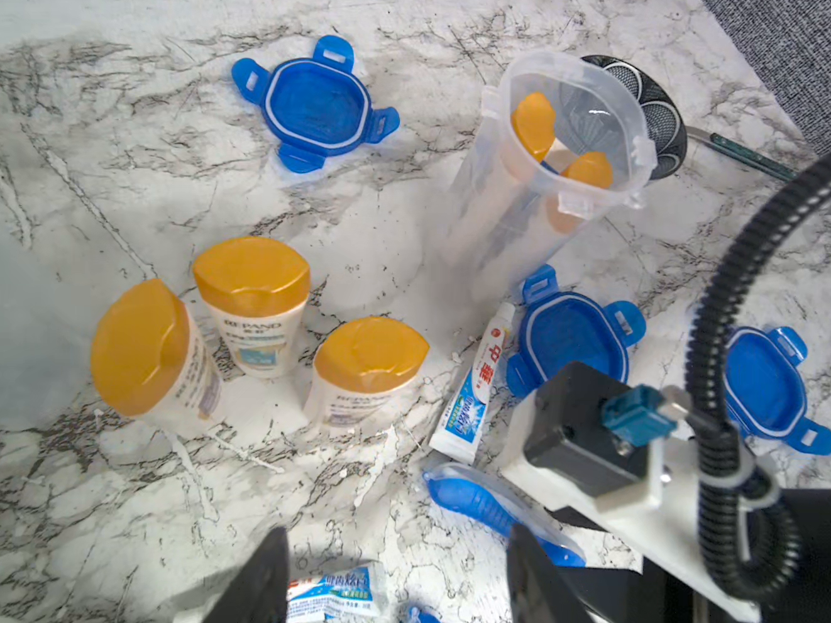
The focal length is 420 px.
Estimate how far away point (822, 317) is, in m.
0.388
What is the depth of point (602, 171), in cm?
20.2
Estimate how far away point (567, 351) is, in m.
0.304
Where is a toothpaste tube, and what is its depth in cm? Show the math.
Position in the image: (462, 423)
Opposite edges: (449, 456), (510, 325)
Apparent size = √((510 - 449)² + (456 - 325)²) = 145 px
True size ≈ 8.9 cm
Distance from the camera = focal length · true size / apparent size = 420 · 8.9 / 145 = 25.8 cm
